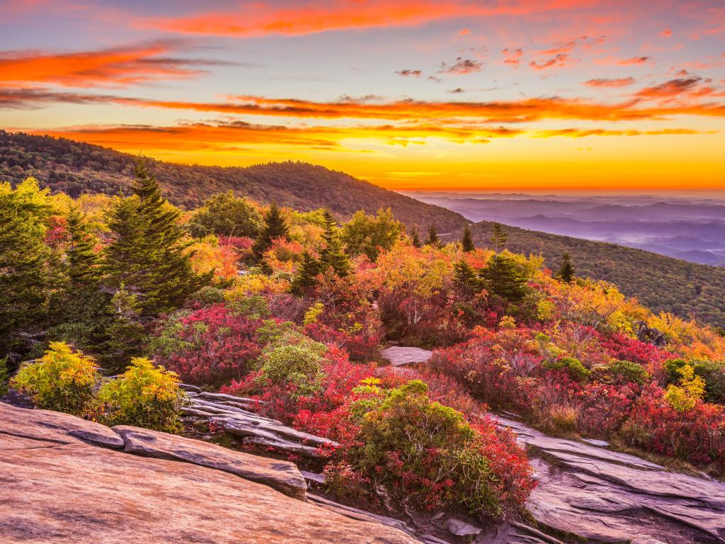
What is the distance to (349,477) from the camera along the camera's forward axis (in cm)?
736

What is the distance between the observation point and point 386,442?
8.00m

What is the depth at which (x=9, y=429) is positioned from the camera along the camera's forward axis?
15.9 feet

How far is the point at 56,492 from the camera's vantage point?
334cm

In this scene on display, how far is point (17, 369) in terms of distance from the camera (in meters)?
13.9

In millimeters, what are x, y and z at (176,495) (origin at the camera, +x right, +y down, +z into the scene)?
(-2051, 2465, 4145)

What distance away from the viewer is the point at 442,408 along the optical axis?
27.1ft

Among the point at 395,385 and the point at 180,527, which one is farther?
the point at 395,385

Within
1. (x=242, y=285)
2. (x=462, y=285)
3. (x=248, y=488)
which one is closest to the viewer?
(x=248, y=488)

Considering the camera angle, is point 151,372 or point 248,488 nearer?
point 248,488

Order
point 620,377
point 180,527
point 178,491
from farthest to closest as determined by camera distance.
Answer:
point 620,377
point 178,491
point 180,527

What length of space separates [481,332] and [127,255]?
56.7ft

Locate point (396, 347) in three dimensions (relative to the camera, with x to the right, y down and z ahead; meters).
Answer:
(1.80, 3.95, 19.67)

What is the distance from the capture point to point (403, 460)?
7766mm

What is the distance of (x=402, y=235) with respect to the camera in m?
44.1

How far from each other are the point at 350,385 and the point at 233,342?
545 cm

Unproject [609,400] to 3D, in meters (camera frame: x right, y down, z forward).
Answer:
(8.90, 4.64, 13.55)

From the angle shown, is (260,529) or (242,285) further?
(242,285)

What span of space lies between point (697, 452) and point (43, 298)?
78.1 feet

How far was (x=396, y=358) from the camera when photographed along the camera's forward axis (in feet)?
57.9

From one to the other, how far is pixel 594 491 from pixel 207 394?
1021 centimetres

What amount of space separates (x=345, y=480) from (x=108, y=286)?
15192mm

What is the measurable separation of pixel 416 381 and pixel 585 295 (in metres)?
19.9
